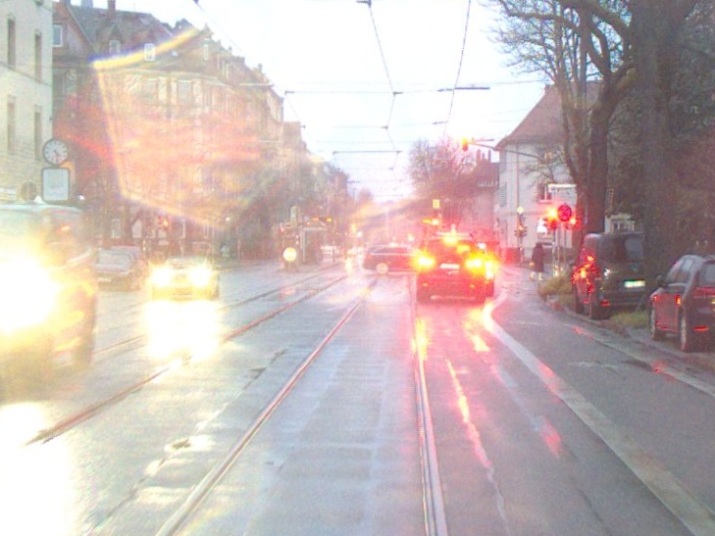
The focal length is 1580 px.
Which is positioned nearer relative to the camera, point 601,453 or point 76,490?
point 76,490

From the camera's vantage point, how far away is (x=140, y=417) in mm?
14117

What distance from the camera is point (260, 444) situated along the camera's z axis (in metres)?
12.1

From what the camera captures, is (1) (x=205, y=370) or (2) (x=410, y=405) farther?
(1) (x=205, y=370)

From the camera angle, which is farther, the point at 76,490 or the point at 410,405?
the point at 410,405

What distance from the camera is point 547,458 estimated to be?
11.5 metres

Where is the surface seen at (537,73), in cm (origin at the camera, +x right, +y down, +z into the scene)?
(631, -651, 5510)

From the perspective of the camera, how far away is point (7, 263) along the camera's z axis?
17.2 meters

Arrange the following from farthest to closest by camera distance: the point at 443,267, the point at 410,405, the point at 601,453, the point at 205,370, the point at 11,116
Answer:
the point at 11,116
the point at 443,267
the point at 205,370
the point at 410,405
the point at 601,453

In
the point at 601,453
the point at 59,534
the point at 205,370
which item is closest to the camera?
the point at 59,534

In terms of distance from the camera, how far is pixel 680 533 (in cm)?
854

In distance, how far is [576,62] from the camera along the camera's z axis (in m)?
51.9

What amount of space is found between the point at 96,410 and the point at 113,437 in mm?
2262

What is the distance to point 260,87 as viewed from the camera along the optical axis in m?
76.1

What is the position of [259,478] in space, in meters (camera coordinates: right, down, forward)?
(-0.63, 1.31, 10.38)

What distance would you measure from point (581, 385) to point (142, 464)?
749 cm

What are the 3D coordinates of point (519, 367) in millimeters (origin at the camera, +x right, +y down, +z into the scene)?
(2032, 1189, 19756)

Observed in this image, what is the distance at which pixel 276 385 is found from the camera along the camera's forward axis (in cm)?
1730

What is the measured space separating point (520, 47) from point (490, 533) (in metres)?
42.8

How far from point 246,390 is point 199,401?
119cm

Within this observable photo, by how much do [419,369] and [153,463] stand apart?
848cm

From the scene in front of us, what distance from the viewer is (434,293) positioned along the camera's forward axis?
43.4 m

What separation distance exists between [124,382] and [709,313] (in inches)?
395
